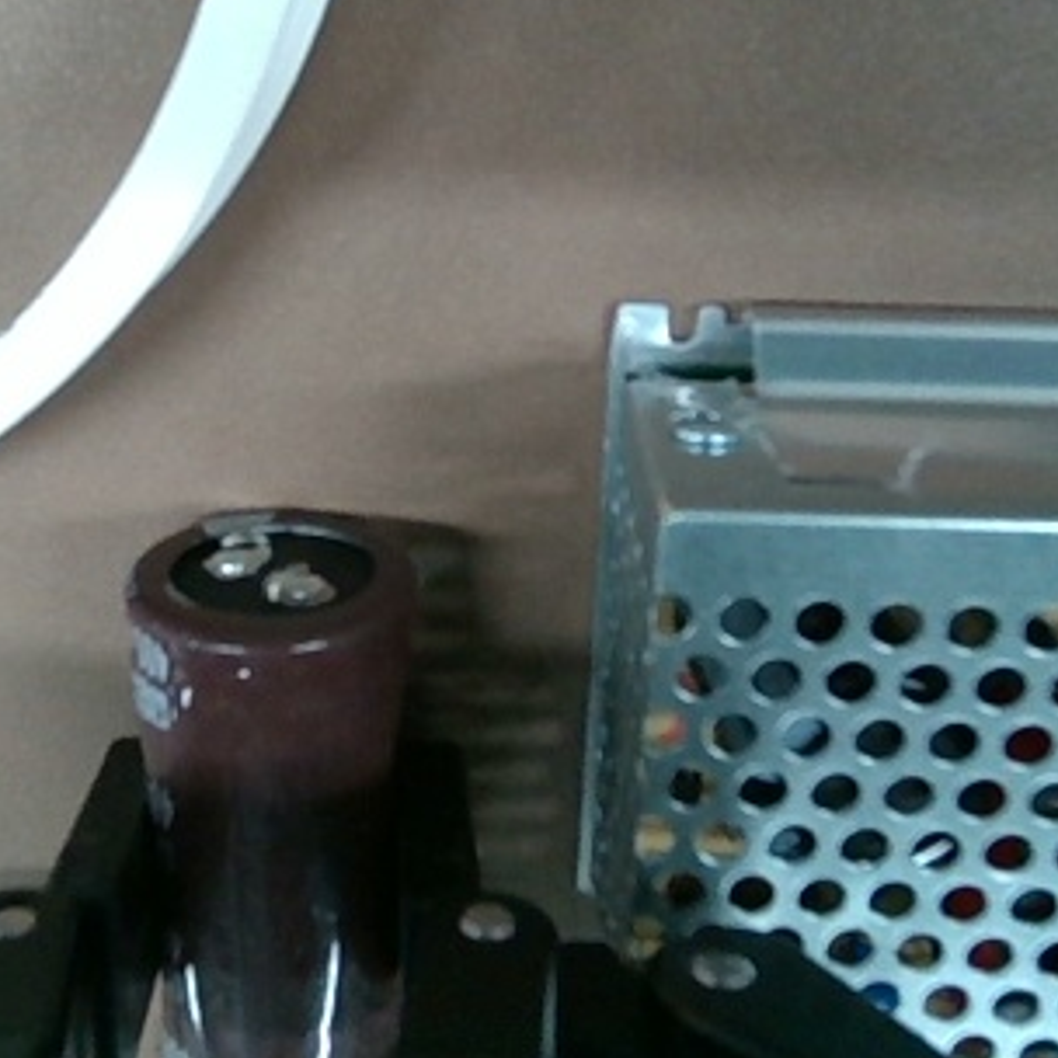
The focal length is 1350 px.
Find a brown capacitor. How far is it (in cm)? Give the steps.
Location: (266, 617)
Endpoints: (158, 824), (391, 824)
Apparent size = 391 - 158 = 233 px
Physical size ≈ 2.3 cm
Depth = focal length · physical size / apparent size = 1350 · 2.3 / 233 = 13.3 cm
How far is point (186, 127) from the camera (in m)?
0.114
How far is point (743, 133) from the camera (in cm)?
13.4
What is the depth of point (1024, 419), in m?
0.127
